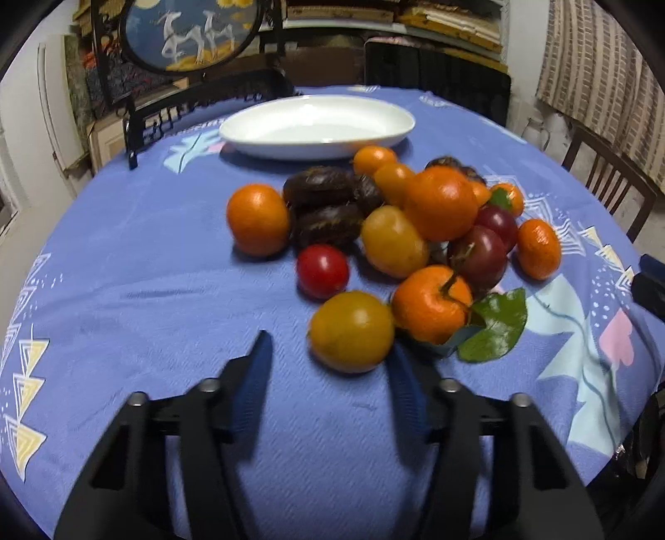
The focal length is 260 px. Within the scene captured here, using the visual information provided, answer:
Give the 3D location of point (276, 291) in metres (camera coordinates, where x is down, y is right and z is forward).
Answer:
(0.011, -0.031, 0.147)

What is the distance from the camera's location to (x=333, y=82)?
1013 millimetres

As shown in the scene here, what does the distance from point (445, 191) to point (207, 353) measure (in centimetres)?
15.1

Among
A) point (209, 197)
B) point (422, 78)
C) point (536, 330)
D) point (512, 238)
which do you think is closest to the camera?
point (536, 330)

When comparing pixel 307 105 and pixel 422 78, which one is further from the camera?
pixel 422 78

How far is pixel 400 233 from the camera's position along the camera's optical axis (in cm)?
12.9

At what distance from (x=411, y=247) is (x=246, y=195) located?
9.8 cm

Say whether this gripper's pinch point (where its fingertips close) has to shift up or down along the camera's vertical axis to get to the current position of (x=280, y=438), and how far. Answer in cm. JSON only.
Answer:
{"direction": "down", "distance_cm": 3.7}

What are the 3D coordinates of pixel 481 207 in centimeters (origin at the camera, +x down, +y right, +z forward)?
(-4.9, 11.4, 16.3)

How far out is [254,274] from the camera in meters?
0.15

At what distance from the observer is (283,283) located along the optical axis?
150mm

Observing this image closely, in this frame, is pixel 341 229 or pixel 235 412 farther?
pixel 341 229

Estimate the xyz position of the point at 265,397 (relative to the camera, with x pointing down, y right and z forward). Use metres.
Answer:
(0.057, -0.029, 0.106)

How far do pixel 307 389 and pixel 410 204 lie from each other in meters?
0.11

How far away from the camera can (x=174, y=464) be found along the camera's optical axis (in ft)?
0.25

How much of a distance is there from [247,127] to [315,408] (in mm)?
360

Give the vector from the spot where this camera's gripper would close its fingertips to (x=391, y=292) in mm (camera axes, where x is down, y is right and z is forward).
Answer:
(-24, 36, 14)

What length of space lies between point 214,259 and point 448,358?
158mm

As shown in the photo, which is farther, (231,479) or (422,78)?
(422,78)

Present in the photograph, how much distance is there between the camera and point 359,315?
10.1cm

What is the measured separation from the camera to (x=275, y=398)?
106 mm

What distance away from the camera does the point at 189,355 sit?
0.12 m

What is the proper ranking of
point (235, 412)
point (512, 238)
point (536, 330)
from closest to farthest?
point (235, 412), point (536, 330), point (512, 238)

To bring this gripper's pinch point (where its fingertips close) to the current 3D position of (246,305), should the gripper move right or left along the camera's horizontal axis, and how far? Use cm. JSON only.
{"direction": "left", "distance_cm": 4.7}

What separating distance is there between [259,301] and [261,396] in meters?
0.06

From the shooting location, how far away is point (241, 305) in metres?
0.14

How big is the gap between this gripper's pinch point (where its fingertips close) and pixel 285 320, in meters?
0.03
